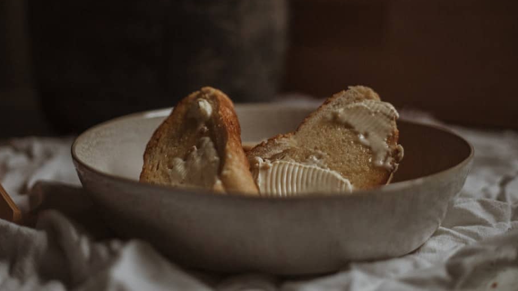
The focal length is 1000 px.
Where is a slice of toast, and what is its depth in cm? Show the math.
Position in the image: (332, 148)
Opposite edges: (254, 177), (395, 124)
Span in pixels = sqrt((395 - 254)^2 + (177 - 124)^2) = 151 px
True span: about 9.3 cm
Distance from the camera = focal length * true span / span in pixels = 1000 * 9.3 / 151 = 61.6 cm
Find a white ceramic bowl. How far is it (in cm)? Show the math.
Position in the image: (270, 220)
Opposite edges: (84, 186), (447, 204)
Span in pixels = sqrt((447 - 84)^2 + (204 - 186)^2) = 363 px
True span: about 20.2 cm
Distance from the camera = focal length * true span / span in pixels = 1000 * 20.2 / 363 = 55.6 cm
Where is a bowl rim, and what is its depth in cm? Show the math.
Position in the image: (257, 197)
Opposite edges: (73, 154), (467, 163)
Span in pixels = sqrt((467 - 73)^2 + (163 - 154)^2) = 394 px
True span: about 22.0 cm
Distance from the camera = focal length * true span / span in pixels = 1000 * 22.0 / 394 = 55.8 cm
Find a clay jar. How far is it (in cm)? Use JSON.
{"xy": [154, 5], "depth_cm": 94.0}
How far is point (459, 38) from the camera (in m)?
1.093
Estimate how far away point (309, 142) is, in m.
0.637
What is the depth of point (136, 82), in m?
0.955
